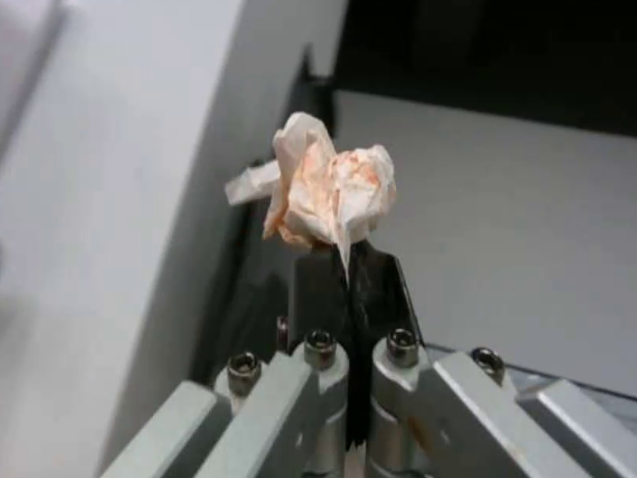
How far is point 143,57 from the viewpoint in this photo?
3.256 ft

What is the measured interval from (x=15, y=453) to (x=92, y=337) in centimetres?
21.9

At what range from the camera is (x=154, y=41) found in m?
1.002

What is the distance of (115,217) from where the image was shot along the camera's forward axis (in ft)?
2.806

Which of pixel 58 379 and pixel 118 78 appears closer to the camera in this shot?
pixel 58 379

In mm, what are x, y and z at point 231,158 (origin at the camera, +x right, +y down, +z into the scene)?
(-243, -167, 1046)

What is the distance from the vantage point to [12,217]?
893mm

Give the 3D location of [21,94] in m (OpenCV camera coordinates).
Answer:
(-0.807, -0.294, 0.994)

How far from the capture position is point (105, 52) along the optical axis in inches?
40.02

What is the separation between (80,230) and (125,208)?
0.113 metres

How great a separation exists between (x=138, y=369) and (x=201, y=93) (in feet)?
1.668

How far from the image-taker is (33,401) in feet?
2.470

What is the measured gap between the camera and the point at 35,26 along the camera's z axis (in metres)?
1.017

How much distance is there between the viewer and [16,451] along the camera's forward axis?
72.6 cm

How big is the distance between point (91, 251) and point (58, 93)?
39.9cm

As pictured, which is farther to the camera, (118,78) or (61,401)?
(118,78)
